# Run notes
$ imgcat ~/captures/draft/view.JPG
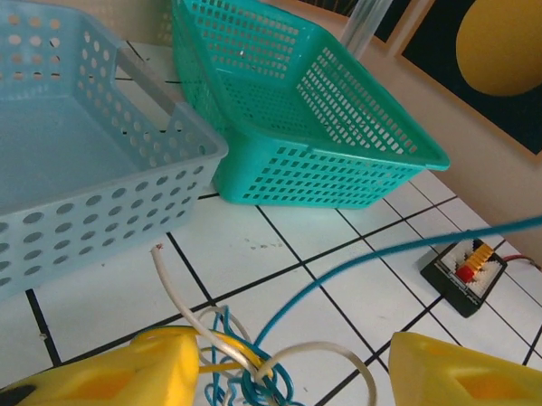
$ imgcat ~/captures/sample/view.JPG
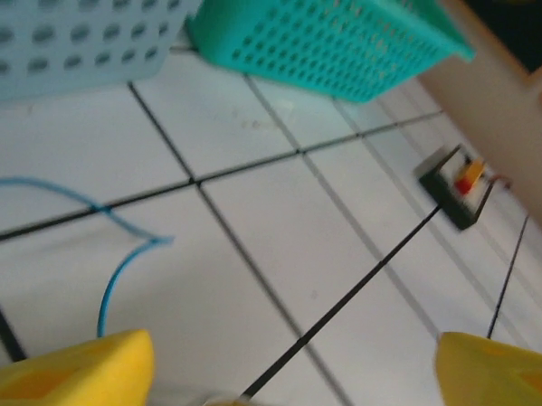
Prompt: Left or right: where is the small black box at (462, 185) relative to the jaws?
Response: right

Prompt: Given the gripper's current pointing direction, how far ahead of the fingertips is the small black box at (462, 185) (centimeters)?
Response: 27.4

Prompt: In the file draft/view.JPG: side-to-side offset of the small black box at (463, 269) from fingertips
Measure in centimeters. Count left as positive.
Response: -19.4

